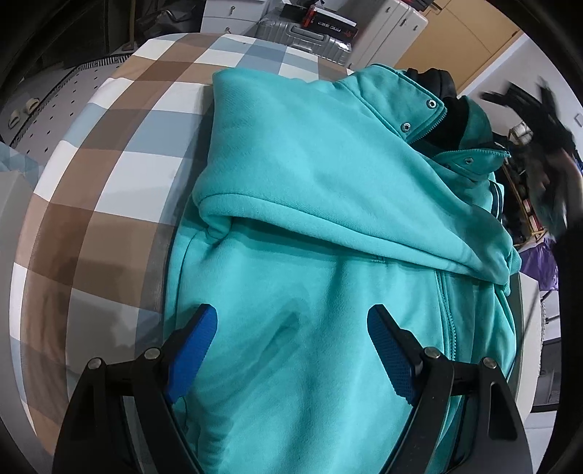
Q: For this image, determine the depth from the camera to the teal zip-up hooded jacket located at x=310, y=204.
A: 5.0 in.
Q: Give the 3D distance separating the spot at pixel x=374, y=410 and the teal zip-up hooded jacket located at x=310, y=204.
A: 6.4 in.
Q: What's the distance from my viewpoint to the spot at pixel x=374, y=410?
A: 5.3 in.
